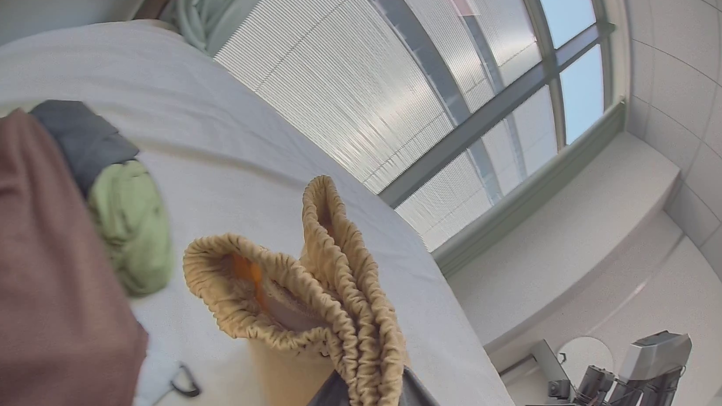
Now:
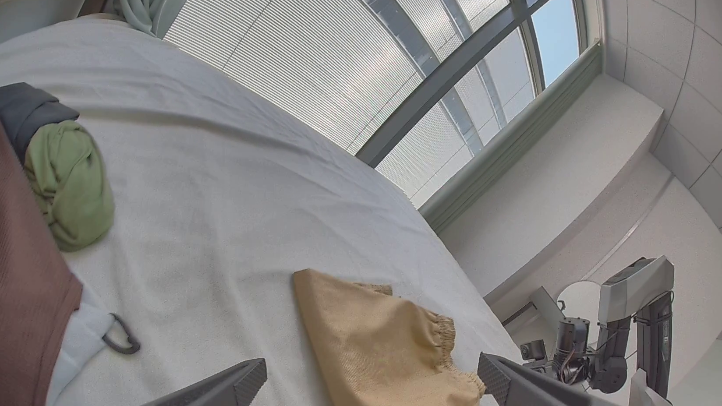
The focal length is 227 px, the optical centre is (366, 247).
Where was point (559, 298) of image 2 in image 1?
[560, 351]
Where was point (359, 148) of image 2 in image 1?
[383, 187]
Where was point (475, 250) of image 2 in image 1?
[481, 298]
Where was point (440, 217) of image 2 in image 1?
[451, 262]
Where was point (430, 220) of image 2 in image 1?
[441, 265]
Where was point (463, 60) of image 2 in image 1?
[493, 113]
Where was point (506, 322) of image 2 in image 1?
[504, 372]
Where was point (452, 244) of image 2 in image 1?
[460, 292]
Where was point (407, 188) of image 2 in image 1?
[422, 226]
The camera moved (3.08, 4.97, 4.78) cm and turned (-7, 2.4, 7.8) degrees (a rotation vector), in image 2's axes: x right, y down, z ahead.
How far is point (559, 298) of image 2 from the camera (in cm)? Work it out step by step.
In image 1: (560, 351)
Lens distortion: too large to triangulate
Estimated depth ≈ 196.1 cm
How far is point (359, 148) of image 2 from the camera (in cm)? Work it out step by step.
In image 1: (383, 187)
Lens distortion: small
With the camera's turn undone = (383, 187) rotated by (7, -2.4, -7.8) degrees = (363, 155)
Disparity in y = 155 - 148 = 7 px, too small to triangulate
Estimated depth ≈ 143.7 cm
